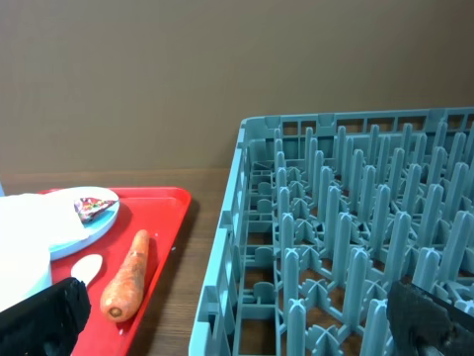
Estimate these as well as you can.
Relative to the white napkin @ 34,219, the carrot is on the right in the image.
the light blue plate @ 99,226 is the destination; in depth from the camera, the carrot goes farther
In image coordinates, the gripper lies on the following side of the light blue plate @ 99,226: right.
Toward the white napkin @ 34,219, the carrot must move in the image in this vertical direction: up.
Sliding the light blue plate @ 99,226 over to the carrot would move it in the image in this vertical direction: down.
